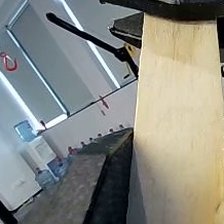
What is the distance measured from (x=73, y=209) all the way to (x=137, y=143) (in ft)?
0.112

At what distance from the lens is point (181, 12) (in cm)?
11.2

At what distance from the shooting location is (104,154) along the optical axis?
0.247ft

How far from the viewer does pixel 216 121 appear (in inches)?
3.54

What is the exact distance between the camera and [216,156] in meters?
0.084

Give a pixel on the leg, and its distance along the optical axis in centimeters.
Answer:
[183, 119], 9.3 centimeters

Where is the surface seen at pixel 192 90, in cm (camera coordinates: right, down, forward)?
(2.6, -0.7, 9.8)

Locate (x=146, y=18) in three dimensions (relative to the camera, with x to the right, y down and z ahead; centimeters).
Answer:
(1.3, -3.5, 11.7)

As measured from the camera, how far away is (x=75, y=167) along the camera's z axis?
0.239 feet

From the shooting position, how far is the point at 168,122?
0.094m

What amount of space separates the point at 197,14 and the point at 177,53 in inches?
0.78

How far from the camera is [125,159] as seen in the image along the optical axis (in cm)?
8.4

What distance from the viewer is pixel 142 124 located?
96mm
